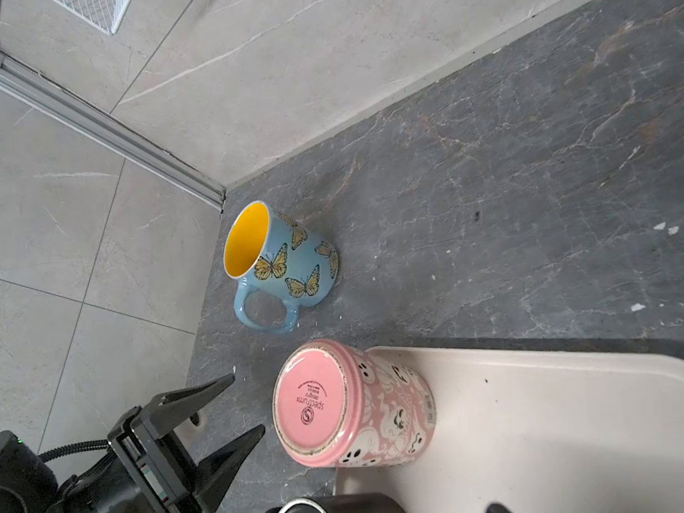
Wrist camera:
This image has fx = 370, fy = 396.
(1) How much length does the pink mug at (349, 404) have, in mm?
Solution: approximately 137mm
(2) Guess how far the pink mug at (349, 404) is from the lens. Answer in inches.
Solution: approximately 9.8in
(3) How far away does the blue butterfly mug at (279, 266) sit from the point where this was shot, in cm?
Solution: approximately 40.3cm
